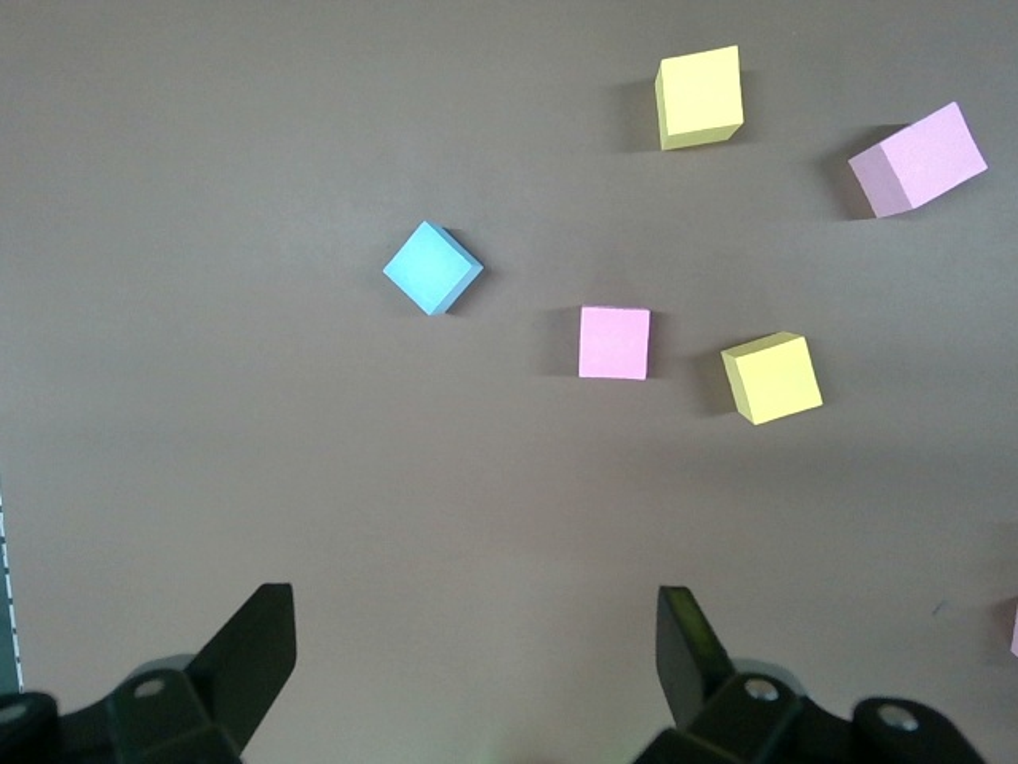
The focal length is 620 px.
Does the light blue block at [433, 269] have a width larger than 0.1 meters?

No

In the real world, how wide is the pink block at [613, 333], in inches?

About 2.4 inches

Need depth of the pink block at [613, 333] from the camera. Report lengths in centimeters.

About 54.5 centimeters

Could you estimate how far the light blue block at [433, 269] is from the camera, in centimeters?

About 55.4 centimeters

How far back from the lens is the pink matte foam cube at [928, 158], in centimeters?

About 48.6 centimeters

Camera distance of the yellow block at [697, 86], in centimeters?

About 49.9 centimeters

